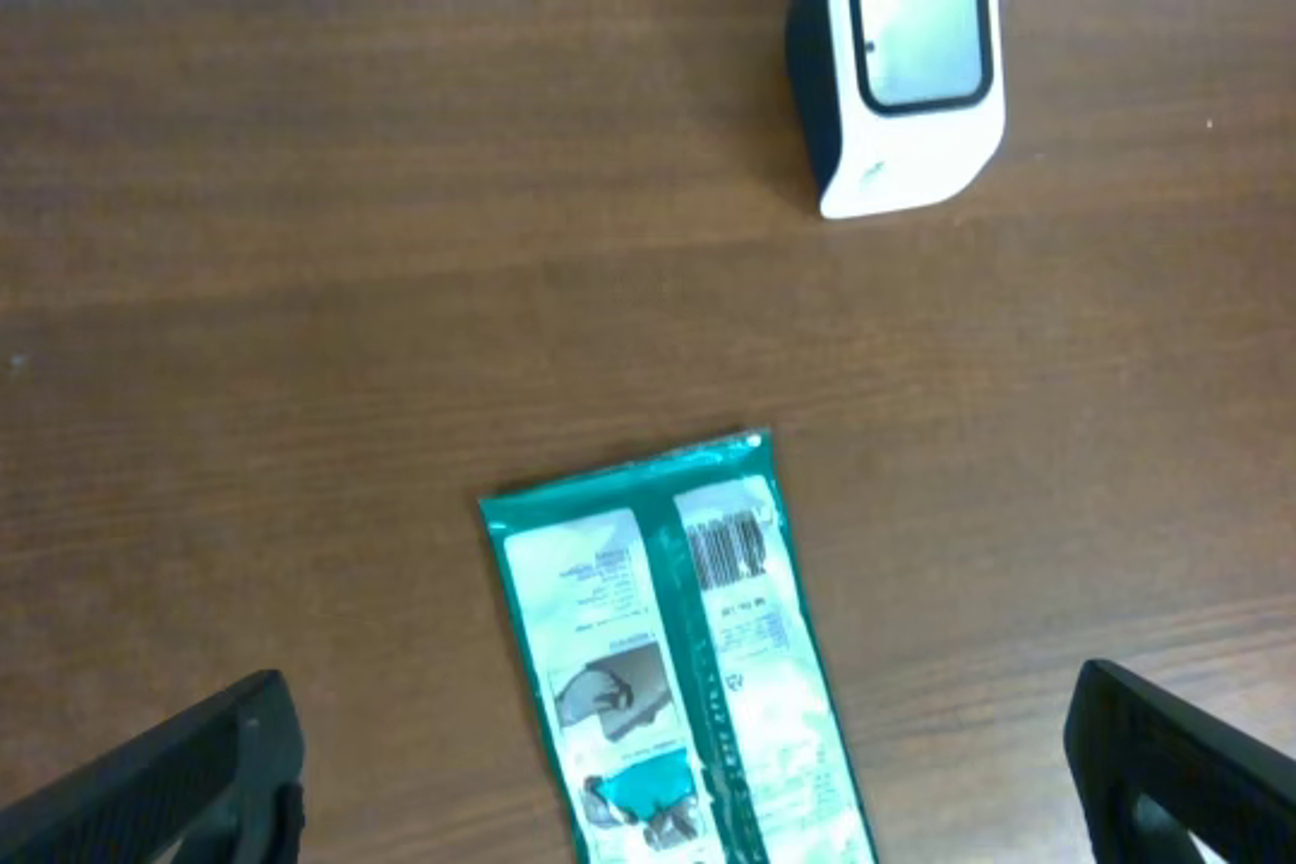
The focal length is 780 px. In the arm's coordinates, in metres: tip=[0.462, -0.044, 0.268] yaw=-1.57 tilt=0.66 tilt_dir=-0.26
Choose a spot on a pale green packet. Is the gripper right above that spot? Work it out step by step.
Pale green packet: at (668, 646)
Spot straight below the gripper: (570, 611)
Error right in the image ≈ 0.044 m
Error up in the image ≈ -0.015 m
Image right, in the arm's axes = (cos(yaw), sin(yaw)) = (cos(-1.57), sin(-1.57)) = (0.001, -1.000)
Image up, in the arm's axes = (-sin(yaw), cos(yaw)) = (1.000, 0.001)
Move = error right · image right + error up · image up = 0.044 · (0.001, -1.000) + (-0.015) · (1.000, 0.001) = (-0.015, -0.044) m
New position = tip + move = (0.462, -0.044) + (-0.015, -0.044) = (0.447, -0.088) m
Distance to move = √((-0.015)² + (-0.044)²) = 0.046 m
Lined up (within 0.02 m)? 0.046 ≥ 0.02, so no
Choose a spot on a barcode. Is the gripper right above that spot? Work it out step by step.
Barcode: at (726, 538)
Spot straight below the gripper: (570, 611)
Error right in the image ≈ 0.072 m
Error up in the image ≈ 0.035 m
Image right, in the arm's axes = (cos(yaw), sin(yaw)) = (cos(-1.57), sin(-1.57)) = (0.001, -1.000)
Image up, in the arm's axes = (-sin(yaw), cos(yaw)) = (1.000, 0.001)
Move = error right · image right + error up · image up = 0.072 · (0.001, -1.000) + 0.035 · (1.000, 0.001) = (0.035, -0.072) m
New position = tip + move = (0.462, -0.044) + (0.035, -0.072) = (0.497, -0.116) m
Distance to move = √(0.035² + (-0.072)²) = 0.080 m
Lined up (within 0.02 m)? 0.080 ≥ 0.02, so no
